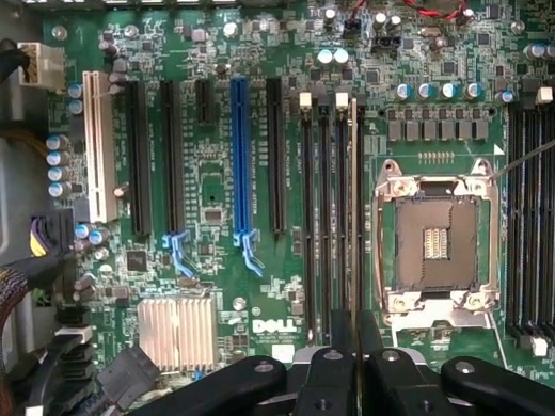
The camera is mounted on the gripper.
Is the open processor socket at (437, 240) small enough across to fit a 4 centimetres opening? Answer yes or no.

no

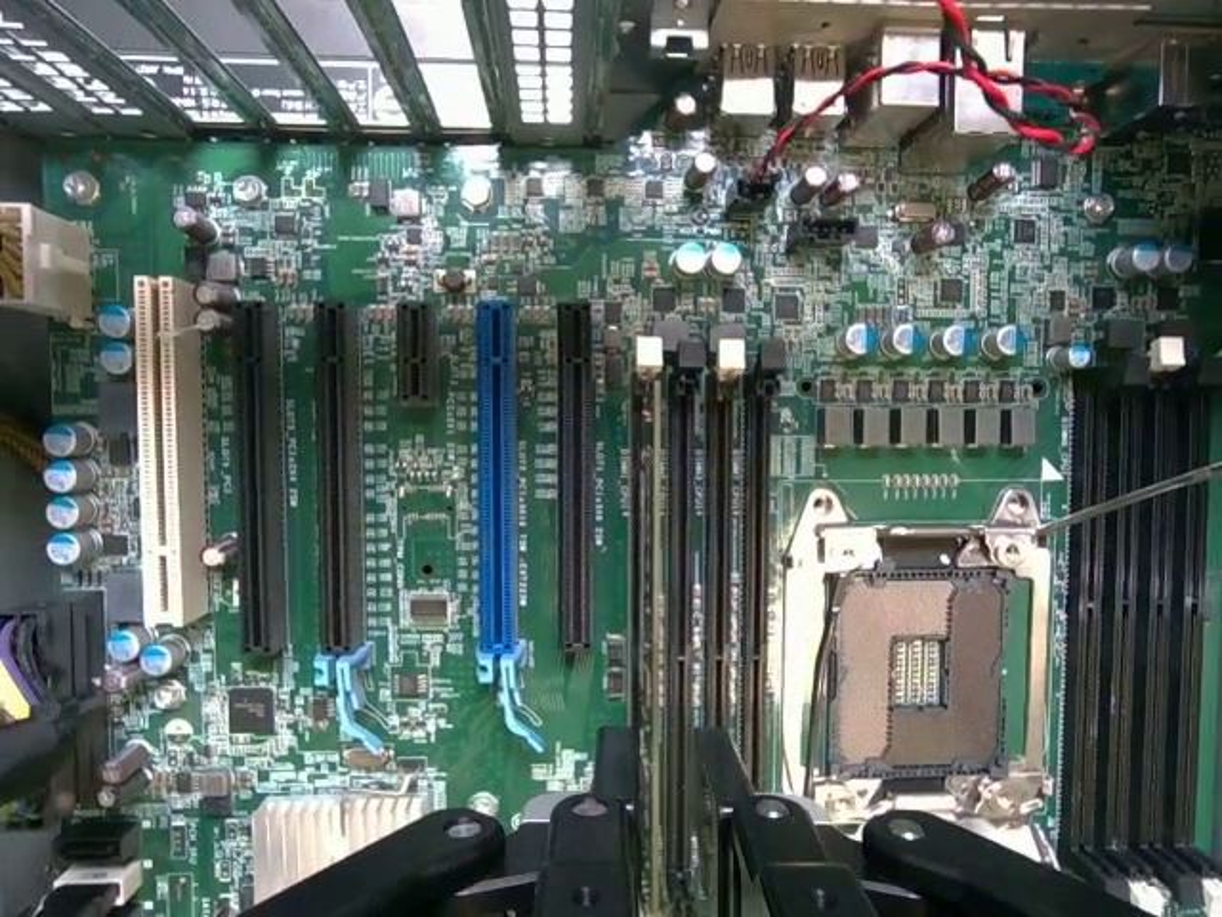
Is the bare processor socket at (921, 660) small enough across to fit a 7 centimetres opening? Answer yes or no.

yes

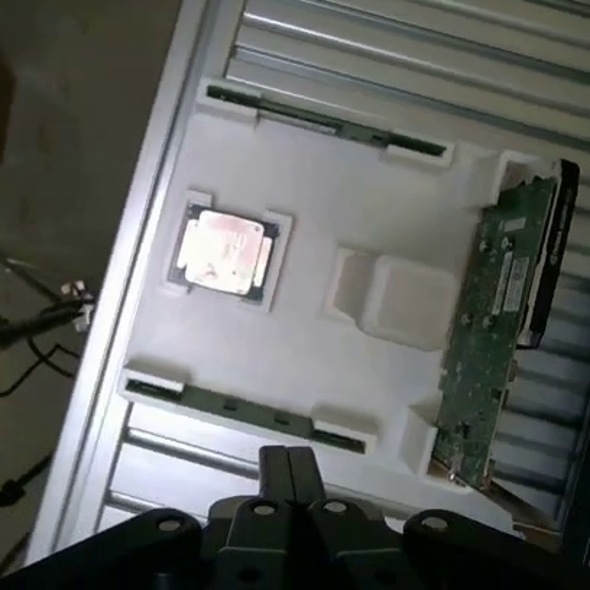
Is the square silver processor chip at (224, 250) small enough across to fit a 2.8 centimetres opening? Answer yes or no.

no

